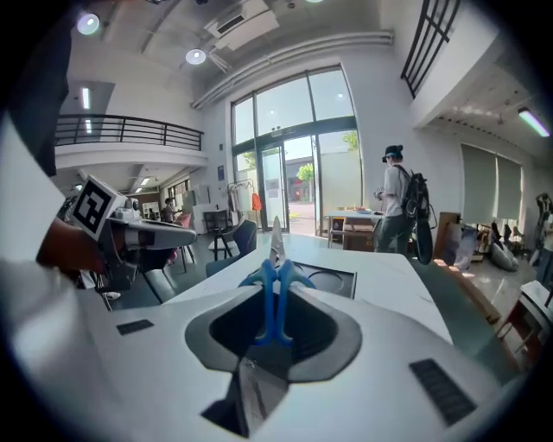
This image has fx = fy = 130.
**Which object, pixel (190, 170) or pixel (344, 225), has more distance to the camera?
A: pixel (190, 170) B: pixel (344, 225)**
A

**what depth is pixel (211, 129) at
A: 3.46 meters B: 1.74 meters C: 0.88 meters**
A

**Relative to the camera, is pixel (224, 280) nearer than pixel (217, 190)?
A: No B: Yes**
B

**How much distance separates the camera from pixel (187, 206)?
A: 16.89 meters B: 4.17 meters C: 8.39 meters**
B

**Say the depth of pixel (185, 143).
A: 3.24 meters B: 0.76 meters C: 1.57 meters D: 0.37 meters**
A

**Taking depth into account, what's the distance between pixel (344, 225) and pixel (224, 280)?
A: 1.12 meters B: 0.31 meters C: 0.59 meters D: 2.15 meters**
D

